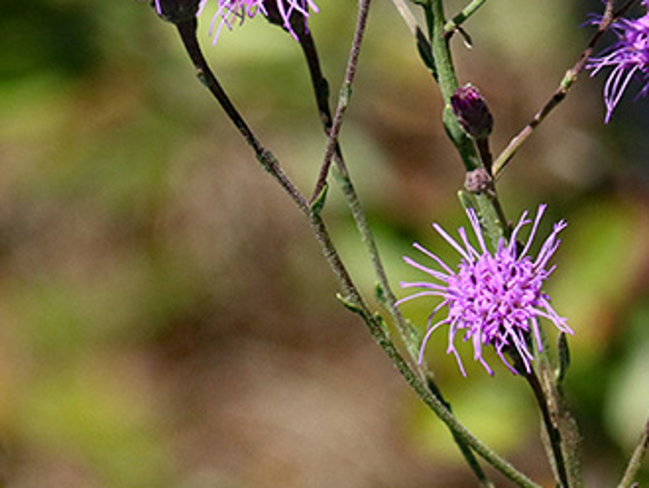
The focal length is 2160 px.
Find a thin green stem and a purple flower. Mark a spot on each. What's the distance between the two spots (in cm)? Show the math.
Thin green stem: pixel (354, 294), depth ≈ 24.5 cm
Purple flower: pixel (492, 292), depth ≈ 25.3 cm
Offset across the image ≈ 1.6 cm
Depth offset = 25.3 − 24.5 = 0.8 cm
Distance = √(offset across the image² + depth offset²) = √(1.6² + 0.8²) = 1.8 cm
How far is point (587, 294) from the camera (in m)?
0.523
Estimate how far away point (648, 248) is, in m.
0.524
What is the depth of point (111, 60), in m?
0.556
